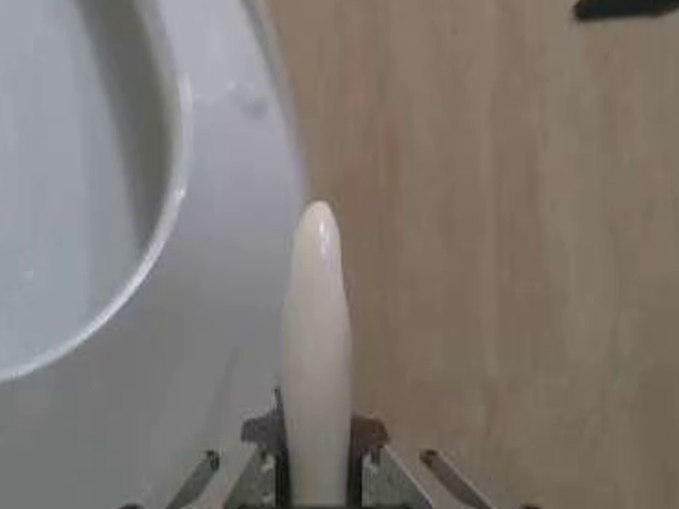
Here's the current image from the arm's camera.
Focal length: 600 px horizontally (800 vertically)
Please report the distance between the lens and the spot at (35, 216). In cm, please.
29.5 centimetres.
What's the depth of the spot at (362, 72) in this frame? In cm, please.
73.1 centimetres.
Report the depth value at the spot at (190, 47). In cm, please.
32.0 centimetres.
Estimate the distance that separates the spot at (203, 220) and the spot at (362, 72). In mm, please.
473 millimetres.
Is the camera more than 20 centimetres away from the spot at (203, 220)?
Yes.
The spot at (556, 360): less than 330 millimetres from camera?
No.
